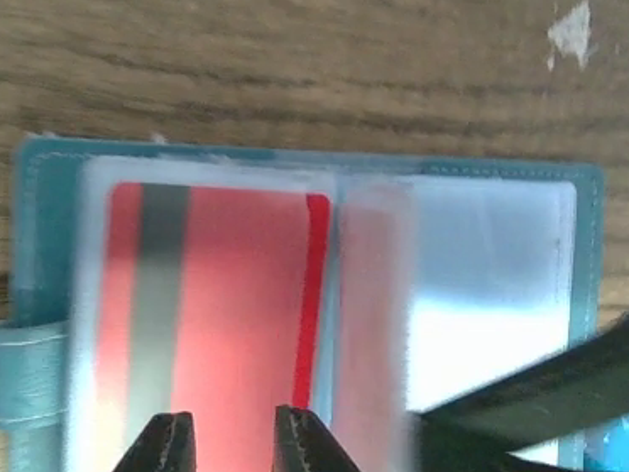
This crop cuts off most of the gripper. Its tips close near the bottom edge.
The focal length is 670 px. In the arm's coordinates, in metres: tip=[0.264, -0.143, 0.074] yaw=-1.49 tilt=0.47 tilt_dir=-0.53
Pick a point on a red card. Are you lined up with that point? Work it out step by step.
Red card: at (225, 307)
Going straight down, the gripper lands at: (171, 360)
Gap right in the image ~ 0.012 m
Gap up in the image ~ 0.010 m
Image right, in the arm's axes = (cos(yaw), sin(yaw)) = (cos(-1.49), sin(-1.49)) = (0.081, -0.997)
Image up, in the arm's axes = (-sin(yaw), cos(yaw)) = (0.997, 0.081)
Move = gap right * image right + gap up * image up = 0.012 * (0.081, -0.997) + 0.010 * (0.997, 0.081) = (0.011, -0.011) m
Target = tip + move = (0.264, -0.143) + (0.011, -0.011) = (0.275, -0.154) m
Distance to move = sqrt(0.011**2 + (-0.011)**2) = 0.016 m
Lined up (within 0.02 m)? 0.016 < 0.02, so yes
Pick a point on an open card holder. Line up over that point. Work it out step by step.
Open card holder: at (34, 307)
Going straight down, the gripper lands at: (171, 360)
Gap right in the image ~ -0.028 m
Gap up in the image ~ 0.010 m
Image right, in the arm's axes = (cos(yaw), sin(yaw)) = (cos(-1.49), sin(-1.49)) = (0.081, -0.997)
Image up, in the arm's axes = (-sin(yaw), cos(yaw)) = (0.997, 0.081)
Move = gap right * image right + gap up * image up = -0.028 * (0.081, -0.997) + 0.010 * (0.997, 0.081) = (0.008, 0.029) m
Target = tip + move = (0.264, -0.143) + (0.008, 0.029) = (0.272, -0.114) m
Distance to move = sqrt(0.008**2 + 0.029**2) = 0.030 m
Lined up already (within 0.02 m)? 0.030 >= 0.02, so no
